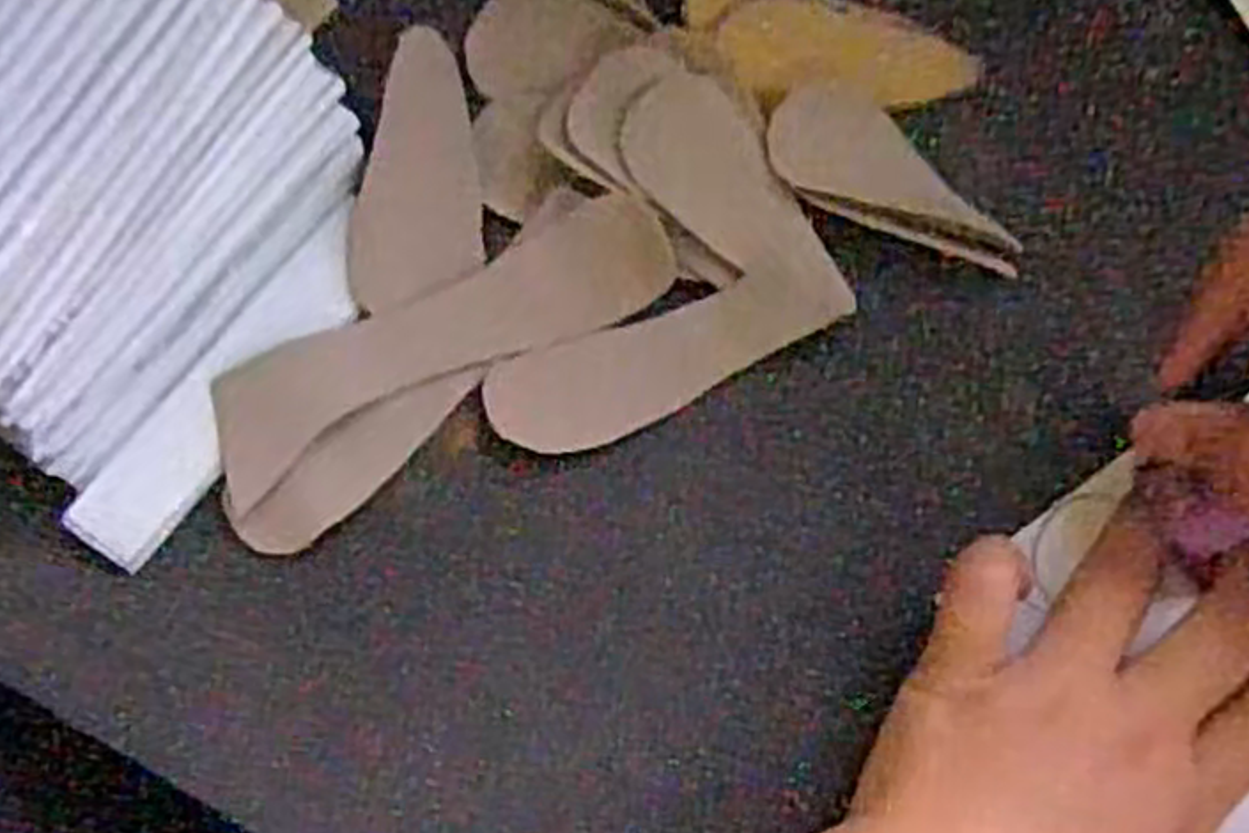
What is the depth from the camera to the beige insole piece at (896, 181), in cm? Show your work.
Edges: (765, 147), (1020, 245)
Actual size across the view ≈ 6.9 cm
Size in the image = √((1020 - 765)² + (245 - 147)²) = 273 px
Focal length ≈ 1270 px
Depth = focal length · actual size / size in the image = 1270 · 6.9 / 273 = 32.1 cm
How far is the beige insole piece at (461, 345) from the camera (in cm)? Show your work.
Edges: (225, 509), (651, 212)
Actual size across the view ≈ 12.5 cm
Size in the image = √((651 - 225)² + (509 - 212)²) = 519 px
Depth = focal length · actual size / size in the image = 1270 · 12.5 / 519 = 30.6 cm
